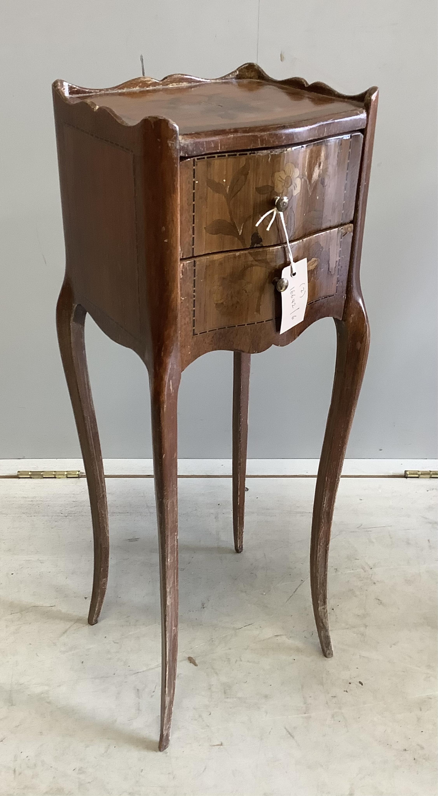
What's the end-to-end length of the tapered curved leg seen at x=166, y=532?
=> 41.9 centimeters
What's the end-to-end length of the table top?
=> 35.2 centimeters
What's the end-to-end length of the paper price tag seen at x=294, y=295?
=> 8.0 centimeters
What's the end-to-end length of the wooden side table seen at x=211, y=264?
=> 72.8 centimeters
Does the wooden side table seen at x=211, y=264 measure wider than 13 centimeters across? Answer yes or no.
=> Yes
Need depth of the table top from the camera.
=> 114.0 centimeters
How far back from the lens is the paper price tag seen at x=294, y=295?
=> 111.6 centimeters
